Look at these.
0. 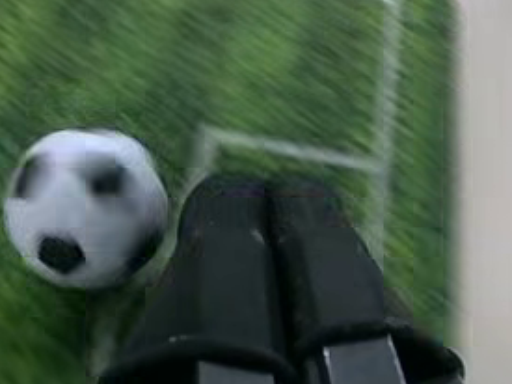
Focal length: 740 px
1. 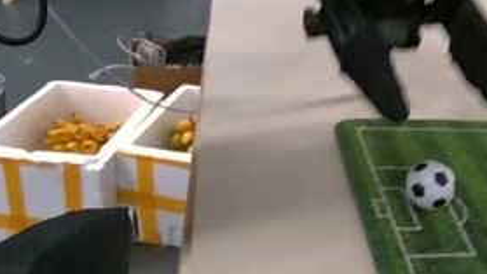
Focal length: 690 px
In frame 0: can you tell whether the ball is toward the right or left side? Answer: Left
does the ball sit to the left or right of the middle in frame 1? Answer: Right
